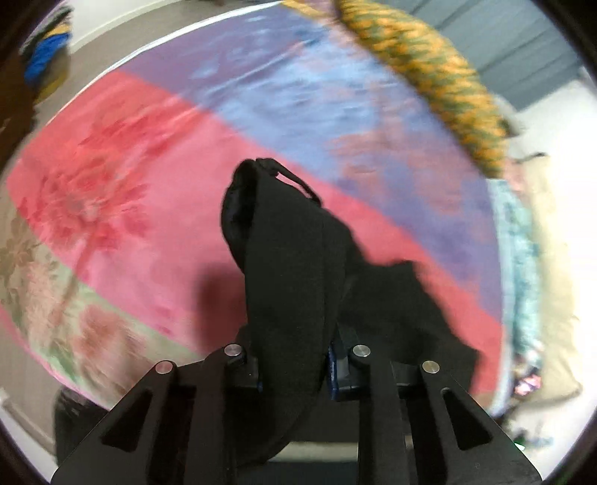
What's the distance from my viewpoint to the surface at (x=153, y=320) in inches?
6.5 inches
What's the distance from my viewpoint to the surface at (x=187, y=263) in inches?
7.5 inches
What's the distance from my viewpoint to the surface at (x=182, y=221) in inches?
7.7 inches
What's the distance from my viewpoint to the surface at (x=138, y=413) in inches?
1.7 inches
